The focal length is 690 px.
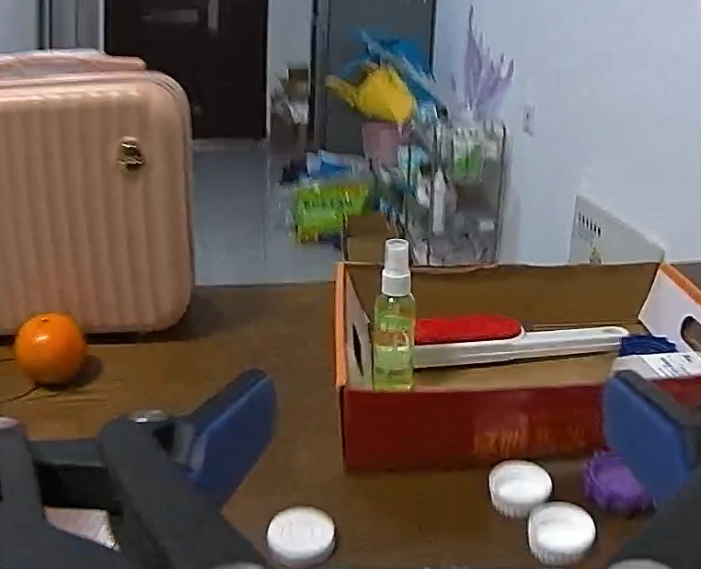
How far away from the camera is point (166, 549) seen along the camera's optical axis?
0.230ft

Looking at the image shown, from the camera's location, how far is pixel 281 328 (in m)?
0.663

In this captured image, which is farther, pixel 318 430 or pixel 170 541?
pixel 318 430

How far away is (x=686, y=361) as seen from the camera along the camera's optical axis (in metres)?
0.505

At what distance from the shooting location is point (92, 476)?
97 millimetres

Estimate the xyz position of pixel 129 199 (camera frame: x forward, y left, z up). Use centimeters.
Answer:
(56.7, 19.2, 7.0)

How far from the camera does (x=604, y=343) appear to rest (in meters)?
0.604

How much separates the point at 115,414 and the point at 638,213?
125.1 cm

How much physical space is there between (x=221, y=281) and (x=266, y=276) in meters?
0.181

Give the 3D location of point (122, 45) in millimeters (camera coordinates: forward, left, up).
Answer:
(4415, 1634, 1617)

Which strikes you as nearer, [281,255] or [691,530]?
[691,530]

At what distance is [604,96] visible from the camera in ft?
5.029

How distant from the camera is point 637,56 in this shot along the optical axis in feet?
4.498

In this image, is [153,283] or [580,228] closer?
[153,283]

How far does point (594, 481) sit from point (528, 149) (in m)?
1.749

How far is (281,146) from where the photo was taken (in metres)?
4.407

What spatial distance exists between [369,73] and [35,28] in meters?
1.781

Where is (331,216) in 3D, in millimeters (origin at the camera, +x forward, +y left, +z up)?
(2907, 81, 287)

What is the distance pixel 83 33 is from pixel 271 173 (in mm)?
1588

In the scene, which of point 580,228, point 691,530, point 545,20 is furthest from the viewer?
point 545,20

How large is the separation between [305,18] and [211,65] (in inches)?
29.18

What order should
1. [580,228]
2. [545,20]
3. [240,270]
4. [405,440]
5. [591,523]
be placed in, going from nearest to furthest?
[591,523], [405,440], [580,228], [545,20], [240,270]

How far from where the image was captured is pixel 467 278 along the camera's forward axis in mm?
643
